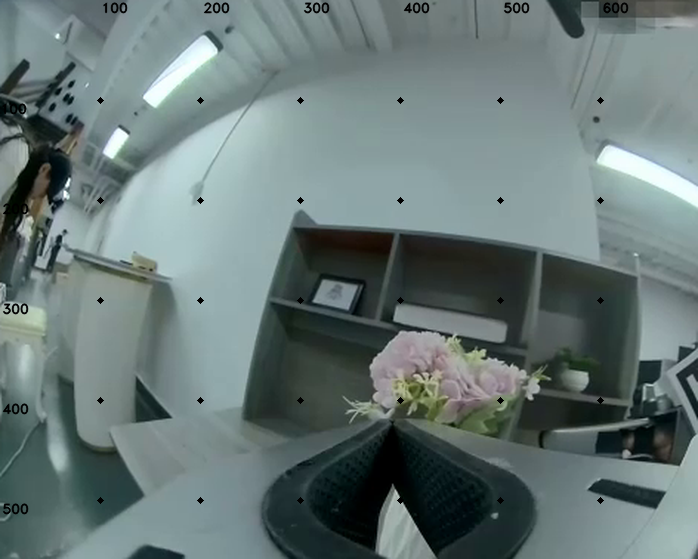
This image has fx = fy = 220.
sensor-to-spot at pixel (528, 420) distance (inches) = 14.0
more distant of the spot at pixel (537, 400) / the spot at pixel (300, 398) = spot at pixel (300, 398)
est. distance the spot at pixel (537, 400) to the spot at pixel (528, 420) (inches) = 2.2
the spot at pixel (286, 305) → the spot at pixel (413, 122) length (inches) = 34.3
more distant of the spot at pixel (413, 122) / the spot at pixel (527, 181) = spot at pixel (413, 122)
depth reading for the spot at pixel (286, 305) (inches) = 22.4
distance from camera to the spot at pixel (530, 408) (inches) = 14.4
